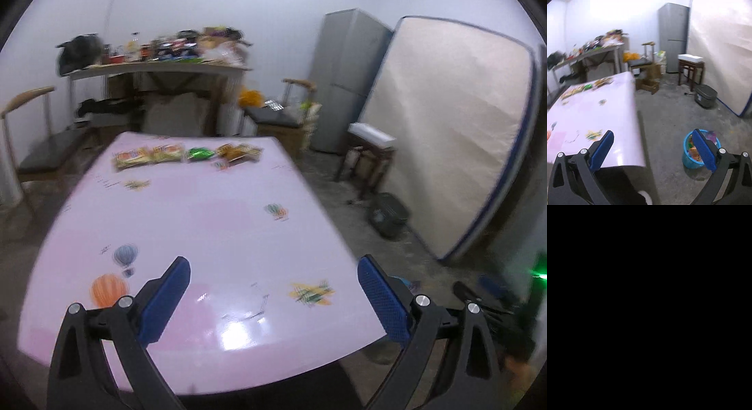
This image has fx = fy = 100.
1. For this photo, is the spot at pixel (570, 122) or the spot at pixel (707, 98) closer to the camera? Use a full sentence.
Between the spot at pixel (707, 98) and the spot at pixel (570, 122), the nearer to the camera turns out to be the spot at pixel (570, 122).
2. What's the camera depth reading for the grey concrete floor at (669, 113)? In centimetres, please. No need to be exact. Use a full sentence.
The depth of the grey concrete floor at (669, 113) is 105 centimetres.
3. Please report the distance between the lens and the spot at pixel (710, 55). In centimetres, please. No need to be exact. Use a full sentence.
The z-distance from the camera to the spot at pixel (710, 55) is 113 centimetres.
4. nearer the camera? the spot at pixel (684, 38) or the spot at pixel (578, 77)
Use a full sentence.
Of the spot at pixel (578, 77) and the spot at pixel (684, 38), the one nearer the lens is the spot at pixel (578, 77).
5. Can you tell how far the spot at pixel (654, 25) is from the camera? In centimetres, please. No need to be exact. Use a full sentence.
By my estimate, the spot at pixel (654, 25) is 186 centimetres from the camera.
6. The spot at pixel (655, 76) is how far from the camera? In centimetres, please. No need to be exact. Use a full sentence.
The estimated depth of the spot at pixel (655, 76) from the camera is 182 centimetres.
